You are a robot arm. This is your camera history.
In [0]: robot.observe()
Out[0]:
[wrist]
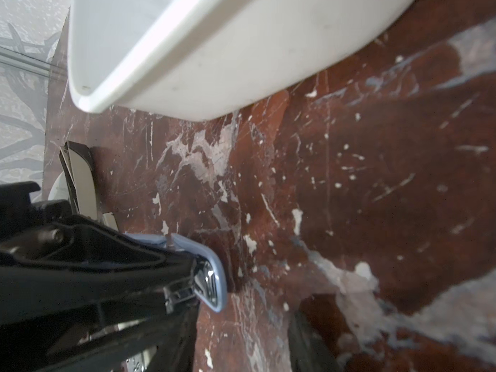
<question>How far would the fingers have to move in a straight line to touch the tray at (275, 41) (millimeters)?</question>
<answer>93</answer>
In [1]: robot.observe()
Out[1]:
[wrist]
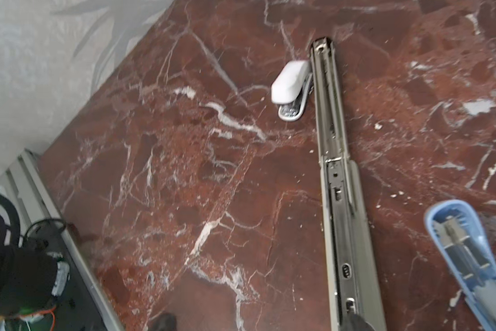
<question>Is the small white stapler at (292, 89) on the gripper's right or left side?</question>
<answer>right</answer>
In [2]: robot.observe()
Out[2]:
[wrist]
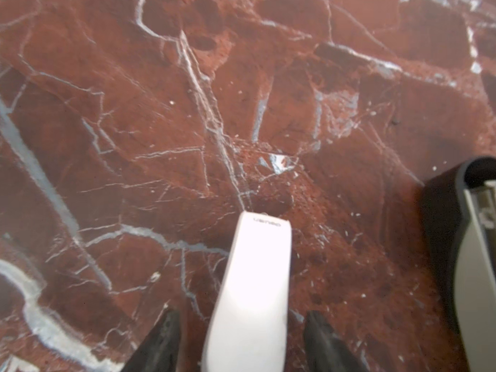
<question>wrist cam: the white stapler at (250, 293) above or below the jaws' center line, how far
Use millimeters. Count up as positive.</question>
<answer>21</answer>
